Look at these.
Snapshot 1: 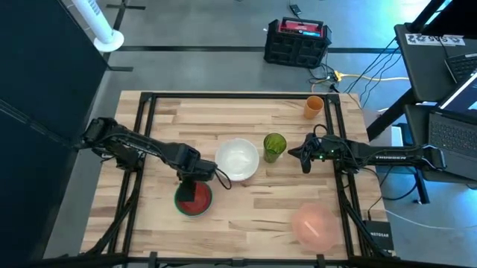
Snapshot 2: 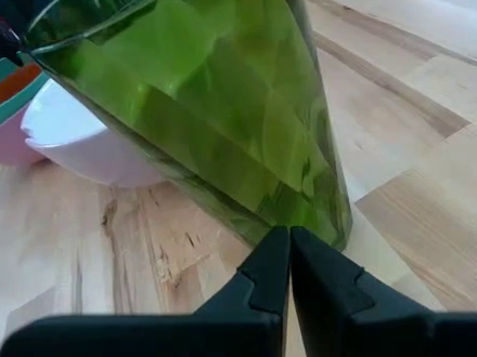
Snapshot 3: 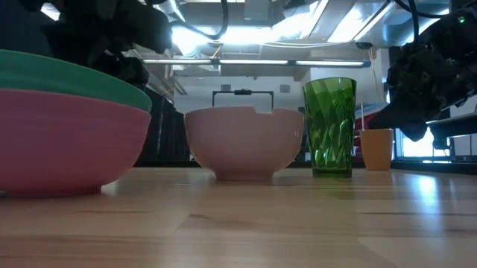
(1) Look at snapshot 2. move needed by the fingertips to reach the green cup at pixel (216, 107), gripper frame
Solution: 2.4 centimetres to the left, 4.0 centimetres up and 1.1 centimetres forward in the gripper frame.
